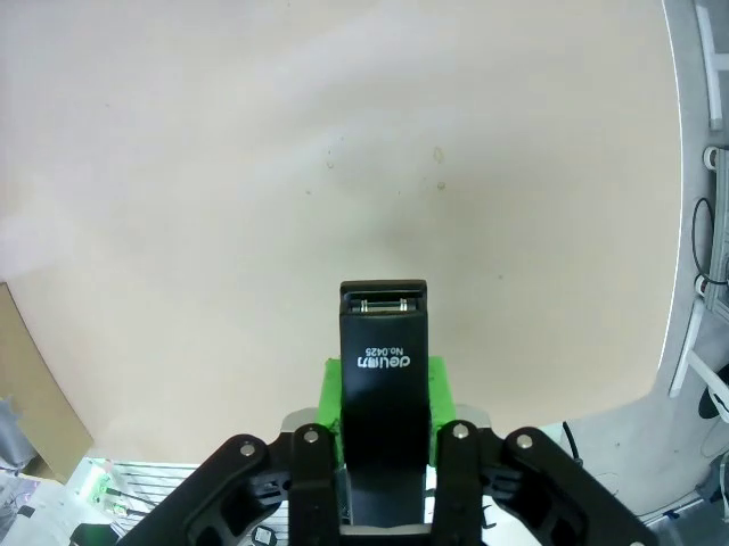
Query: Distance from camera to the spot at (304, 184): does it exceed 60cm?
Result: no
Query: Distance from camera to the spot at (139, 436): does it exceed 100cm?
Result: no
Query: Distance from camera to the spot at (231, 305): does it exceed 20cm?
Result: yes
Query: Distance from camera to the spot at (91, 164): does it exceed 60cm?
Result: no
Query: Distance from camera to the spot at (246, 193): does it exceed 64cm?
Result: no
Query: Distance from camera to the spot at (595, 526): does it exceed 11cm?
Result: no
